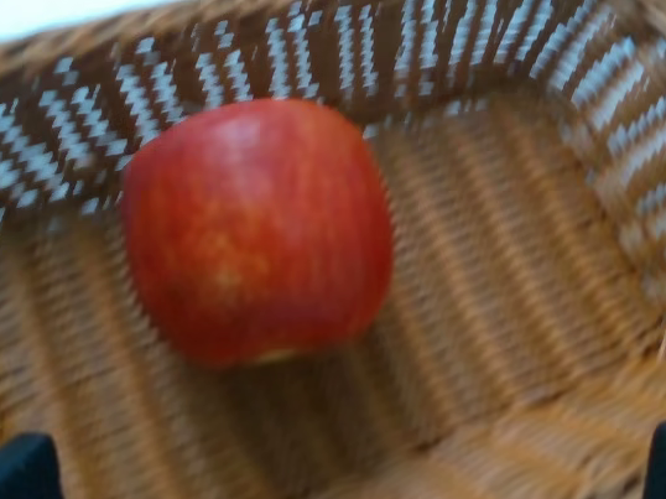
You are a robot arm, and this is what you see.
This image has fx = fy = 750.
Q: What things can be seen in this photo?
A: A red apple, a brown woven basket and dark gripper tips.
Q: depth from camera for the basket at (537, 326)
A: 26.6 centimeters
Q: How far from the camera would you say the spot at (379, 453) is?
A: 24.8 centimeters
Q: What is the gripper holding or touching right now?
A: Nothing.
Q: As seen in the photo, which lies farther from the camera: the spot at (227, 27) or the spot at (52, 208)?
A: the spot at (52, 208)
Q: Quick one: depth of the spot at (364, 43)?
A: 24.7 centimeters
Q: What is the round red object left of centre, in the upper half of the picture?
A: An apple.
